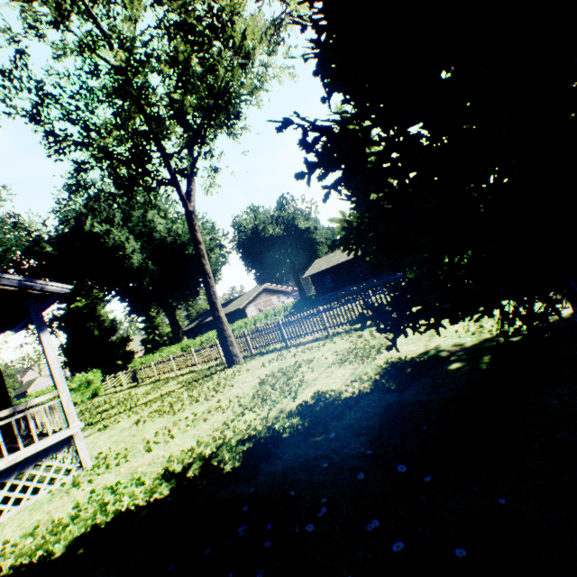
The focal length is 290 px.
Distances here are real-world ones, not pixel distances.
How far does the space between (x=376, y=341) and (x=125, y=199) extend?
125ft

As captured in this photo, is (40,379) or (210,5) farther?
(40,379)

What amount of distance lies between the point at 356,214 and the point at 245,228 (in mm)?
54786

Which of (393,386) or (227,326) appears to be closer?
(393,386)

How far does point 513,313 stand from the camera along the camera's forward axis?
4035 millimetres

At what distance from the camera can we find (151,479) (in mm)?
5246

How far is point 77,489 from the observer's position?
600 centimetres

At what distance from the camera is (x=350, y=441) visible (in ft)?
13.5

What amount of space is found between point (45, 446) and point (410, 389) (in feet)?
26.2

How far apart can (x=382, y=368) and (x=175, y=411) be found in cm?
694

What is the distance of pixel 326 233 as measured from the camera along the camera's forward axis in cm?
6250

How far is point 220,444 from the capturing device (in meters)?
5.55

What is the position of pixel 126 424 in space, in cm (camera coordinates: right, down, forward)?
(-587, 492, 1046)

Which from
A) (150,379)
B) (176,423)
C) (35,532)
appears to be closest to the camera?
(35,532)

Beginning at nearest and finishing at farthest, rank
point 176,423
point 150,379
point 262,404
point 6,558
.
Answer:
point 6,558, point 262,404, point 176,423, point 150,379

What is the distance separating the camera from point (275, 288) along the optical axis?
46375mm

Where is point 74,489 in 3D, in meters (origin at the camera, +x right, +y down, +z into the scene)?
(-4.54, 4.25, 6.12)

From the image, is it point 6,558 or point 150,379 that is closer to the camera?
point 6,558

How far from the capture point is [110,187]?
1410 inches

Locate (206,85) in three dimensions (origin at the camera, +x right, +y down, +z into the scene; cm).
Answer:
(-444, -1107, 1570)

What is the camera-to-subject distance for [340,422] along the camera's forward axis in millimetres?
4766

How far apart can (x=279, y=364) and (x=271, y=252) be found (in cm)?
4132

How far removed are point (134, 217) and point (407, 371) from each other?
3954 cm
